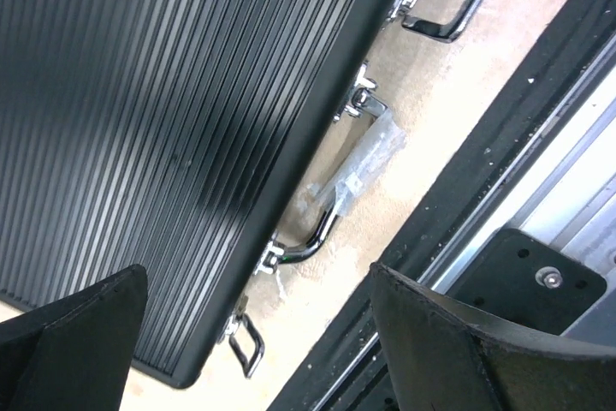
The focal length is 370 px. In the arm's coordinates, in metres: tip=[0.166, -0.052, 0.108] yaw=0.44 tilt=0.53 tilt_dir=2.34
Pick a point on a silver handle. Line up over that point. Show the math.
Silver handle: at (316, 237)
Going straight down, the gripper lands at: (276, 230)
Error right in the picture ≈ 0.020 m
Error up in the picture ≈ -0.021 m
Picture right, in the arm's axes = (cos(yaw), sin(yaw)) = (cos(0.44), sin(0.44)) = (0.905, 0.426)
Picture up, in the arm's axes = (-sin(yaw), cos(yaw)) = (-0.426, 0.905)
Move = error right × picture right + error up × picture up = 0.020 × (0.905, 0.426) + (-0.021) × (-0.426, 0.905) = (0.027, -0.010) m
Goal = tip + move = (0.166, -0.052) + (0.027, -0.010) = (0.193, -0.062) m
Distance to move = √(0.027² + (-0.010)²) = 0.029 m
Lined up to begin with (within 0.02 m)? 0.029 ≥ 0.02, so no
